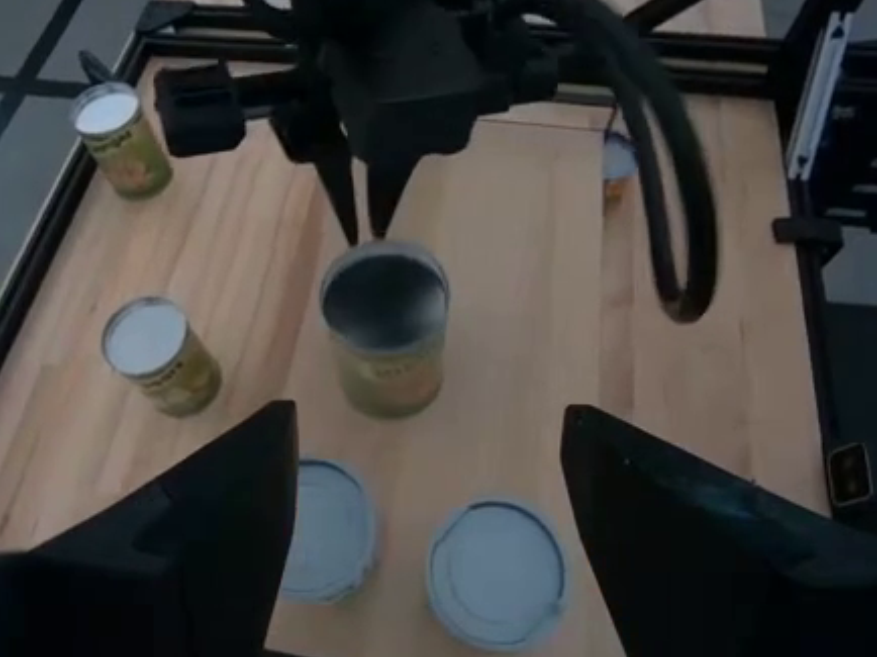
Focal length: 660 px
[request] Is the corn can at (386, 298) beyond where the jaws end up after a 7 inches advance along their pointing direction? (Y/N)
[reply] Y
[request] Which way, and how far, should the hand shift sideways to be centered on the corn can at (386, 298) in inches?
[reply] 0.4 inches left
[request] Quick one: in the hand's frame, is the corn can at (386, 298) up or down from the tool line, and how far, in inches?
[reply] 1.9 inches down
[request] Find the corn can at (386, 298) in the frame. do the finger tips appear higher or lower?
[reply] lower
